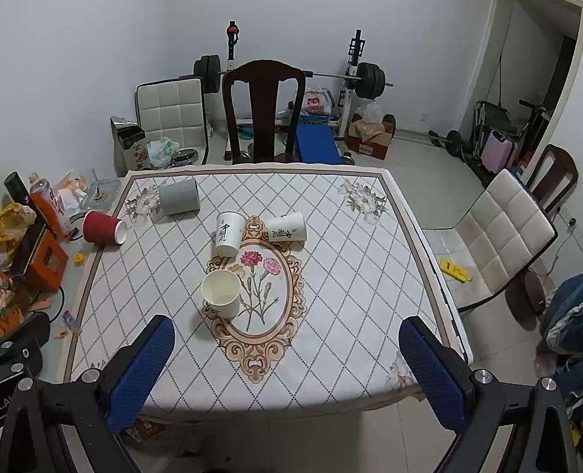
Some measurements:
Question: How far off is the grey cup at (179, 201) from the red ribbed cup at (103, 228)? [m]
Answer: 0.216 meters

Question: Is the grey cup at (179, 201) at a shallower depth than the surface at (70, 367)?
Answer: nope

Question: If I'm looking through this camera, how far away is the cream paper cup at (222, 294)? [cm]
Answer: 50.2 centimeters

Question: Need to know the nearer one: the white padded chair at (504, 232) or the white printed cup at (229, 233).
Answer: the white printed cup

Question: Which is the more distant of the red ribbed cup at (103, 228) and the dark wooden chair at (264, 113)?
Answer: the dark wooden chair

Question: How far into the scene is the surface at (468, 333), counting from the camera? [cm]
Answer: 123.3 centimeters

